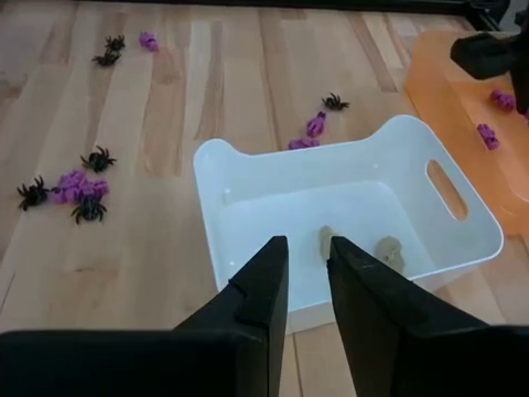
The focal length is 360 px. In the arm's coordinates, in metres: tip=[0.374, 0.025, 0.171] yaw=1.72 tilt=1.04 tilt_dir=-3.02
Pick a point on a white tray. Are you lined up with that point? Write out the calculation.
White tray: at (252, 165)
Spot straight below the gripper: (282, 382)
Error right in the image ≈ -0.029 m
Error up in the image ≈ 0.151 m
Image right, in the arm's axes = (cos(yaw), sin(yaw)) = (cos(1.72), sin(1.72)) = (-0.149, 0.989)
Image up, in the arm's axes = (-sin(yaw), cos(yaw)) = (-0.989, -0.149)
Move = error right * image right + error up * image up = -0.029 * (-0.149, 0.989) + 0.151 * (-0.989, -0.149) = (-0.145, -0.051) m
Target = tip + move = (0.374, 0.025) + (-0.145, -0.051) = (0.229, -0.026) m
Length of the move = sqrt((-0.145)^2 + (-0.051)^2) = 0.154 m
Lined up (within 0.02 m)? 0.154 >= 0.02, so no
